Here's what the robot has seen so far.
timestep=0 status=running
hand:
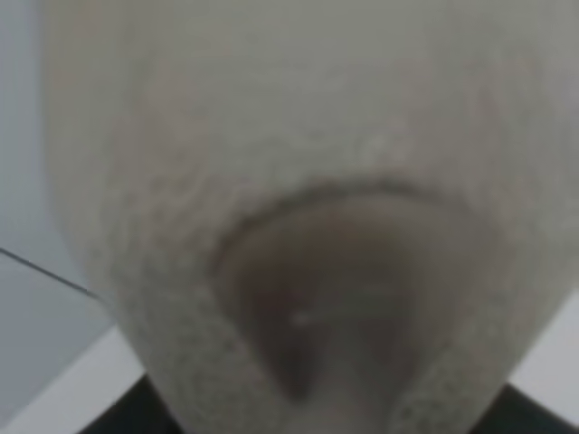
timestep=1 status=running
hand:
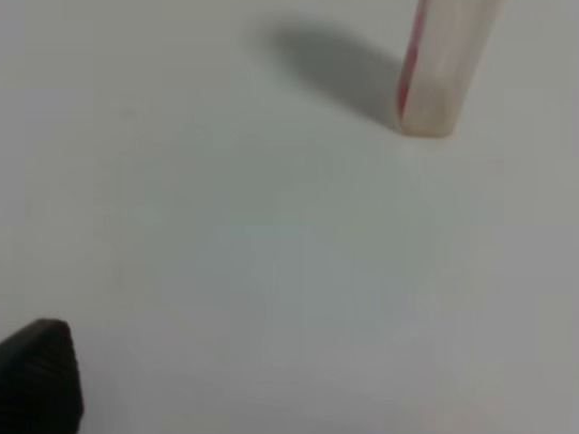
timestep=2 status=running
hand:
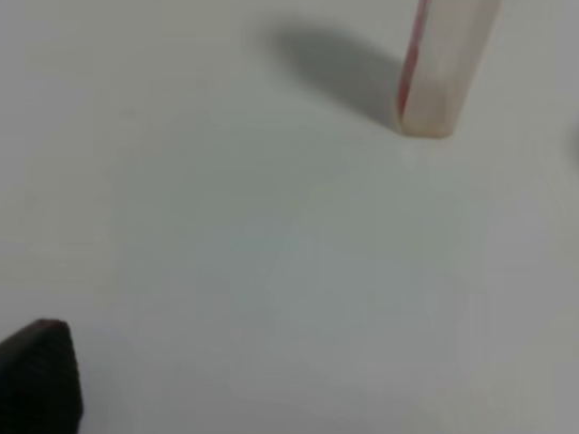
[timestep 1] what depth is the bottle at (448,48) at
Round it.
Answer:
14 in.
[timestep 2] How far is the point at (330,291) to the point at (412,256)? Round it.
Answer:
2 in.
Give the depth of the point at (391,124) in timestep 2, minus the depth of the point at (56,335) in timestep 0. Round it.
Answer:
4 in.
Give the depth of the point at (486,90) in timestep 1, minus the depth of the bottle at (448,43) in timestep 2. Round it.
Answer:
4 in.
